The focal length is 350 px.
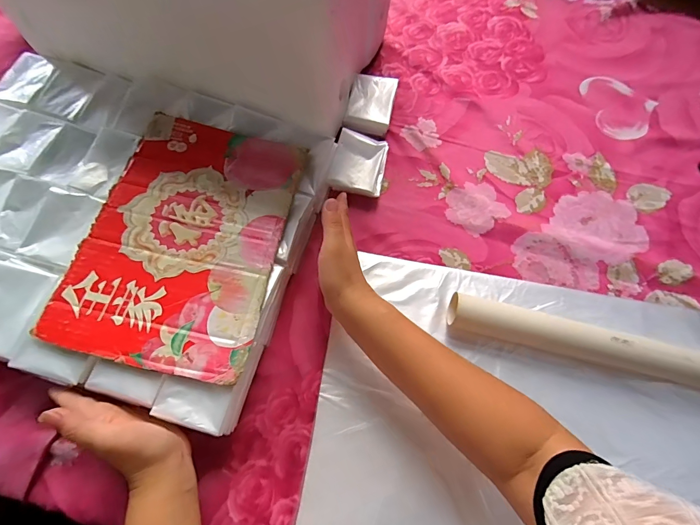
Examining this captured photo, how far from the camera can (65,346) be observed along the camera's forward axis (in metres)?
0.33

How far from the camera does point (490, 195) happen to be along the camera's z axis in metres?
0.48

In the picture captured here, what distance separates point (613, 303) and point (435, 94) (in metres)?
0.38

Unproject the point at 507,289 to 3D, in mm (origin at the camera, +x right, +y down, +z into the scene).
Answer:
(192, 33, 430)

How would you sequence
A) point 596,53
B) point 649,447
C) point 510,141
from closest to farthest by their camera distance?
point 649,447 < point 510,141 < point 596,53

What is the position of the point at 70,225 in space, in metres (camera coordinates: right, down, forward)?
(-0.302, -0.040, 0.385)

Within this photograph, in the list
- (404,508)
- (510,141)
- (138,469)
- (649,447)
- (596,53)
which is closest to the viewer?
(138,469)

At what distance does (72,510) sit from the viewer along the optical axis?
342 mm

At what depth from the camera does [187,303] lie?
13.68 inches

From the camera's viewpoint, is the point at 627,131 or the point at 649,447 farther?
the point at 627,131

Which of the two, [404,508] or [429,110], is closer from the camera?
[404,508]

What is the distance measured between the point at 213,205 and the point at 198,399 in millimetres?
202

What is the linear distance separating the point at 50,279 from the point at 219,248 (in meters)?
0.17

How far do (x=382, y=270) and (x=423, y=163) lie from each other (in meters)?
0.18

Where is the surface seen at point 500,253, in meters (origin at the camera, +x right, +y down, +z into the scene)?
(0.194, -0.012, 0.453)

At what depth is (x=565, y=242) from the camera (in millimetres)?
455

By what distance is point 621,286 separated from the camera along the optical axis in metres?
0.44

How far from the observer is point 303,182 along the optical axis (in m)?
0.42

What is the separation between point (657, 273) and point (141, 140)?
0.65 m

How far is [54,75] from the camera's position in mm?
482

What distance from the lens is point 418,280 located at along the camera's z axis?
0.43m

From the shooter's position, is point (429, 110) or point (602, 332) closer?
point (602, 332)

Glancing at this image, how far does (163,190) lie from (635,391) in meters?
0.57
